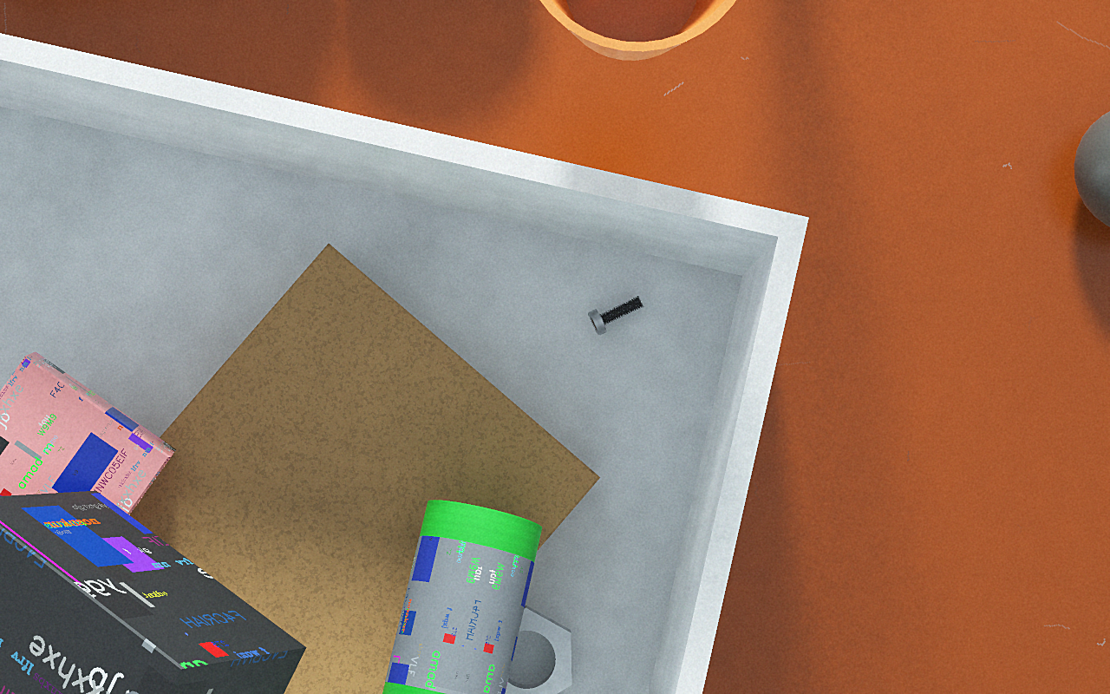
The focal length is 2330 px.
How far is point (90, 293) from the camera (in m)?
1.032
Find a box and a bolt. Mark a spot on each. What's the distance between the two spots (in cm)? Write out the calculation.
Box: pixel (343, 468), depth ≈ 98.3 cm
Bolt: pixel (612, 314), depth ≈ 102.3 cm
Gap in the image plane ≈ 13.2 cm
Depth gap = 102.3 - 98.3 = 4.0 cm
Total distance = sqrt(gap in the image plane^2 + depth gap^2) = sqrt(13.2^2 + 4.0^2) = 13.8 cm
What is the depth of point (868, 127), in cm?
103.9
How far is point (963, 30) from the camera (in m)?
1.041
